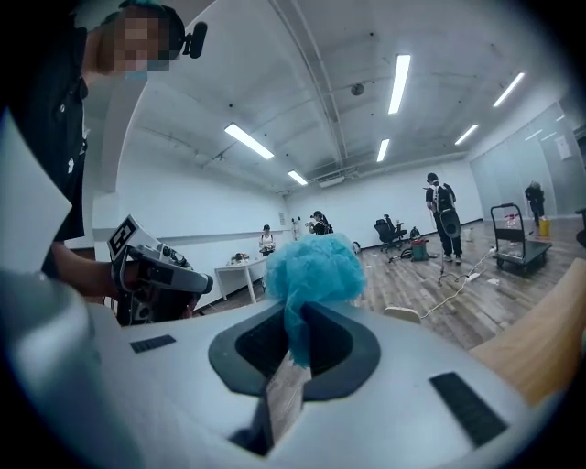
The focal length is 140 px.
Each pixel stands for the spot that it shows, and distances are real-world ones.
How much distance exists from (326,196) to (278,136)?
10.848 feet

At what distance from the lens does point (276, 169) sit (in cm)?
434.0

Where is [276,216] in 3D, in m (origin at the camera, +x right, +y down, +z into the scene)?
(-0.764, -0.504, 5.509)

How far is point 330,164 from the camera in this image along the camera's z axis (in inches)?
187.28

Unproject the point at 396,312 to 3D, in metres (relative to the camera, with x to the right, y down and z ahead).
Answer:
(0.456, 0.379, 0.486)

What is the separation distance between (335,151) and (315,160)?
0.759m

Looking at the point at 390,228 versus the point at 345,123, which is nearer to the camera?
the point at 345,123

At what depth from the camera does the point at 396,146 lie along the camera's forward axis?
3.925 metres

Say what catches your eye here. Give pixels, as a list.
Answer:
- wad [316,271]

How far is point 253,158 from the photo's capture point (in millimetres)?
3423

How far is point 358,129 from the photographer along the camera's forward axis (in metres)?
3.195

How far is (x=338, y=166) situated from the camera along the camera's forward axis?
4717 millimetres

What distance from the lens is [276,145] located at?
126.51 inches

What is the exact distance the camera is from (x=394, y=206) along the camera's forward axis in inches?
177.03

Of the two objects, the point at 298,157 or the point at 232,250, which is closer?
the point at 232,250

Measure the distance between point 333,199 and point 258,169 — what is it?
3.156 meters

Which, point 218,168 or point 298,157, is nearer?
point 218,168

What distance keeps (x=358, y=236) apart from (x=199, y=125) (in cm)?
580.9
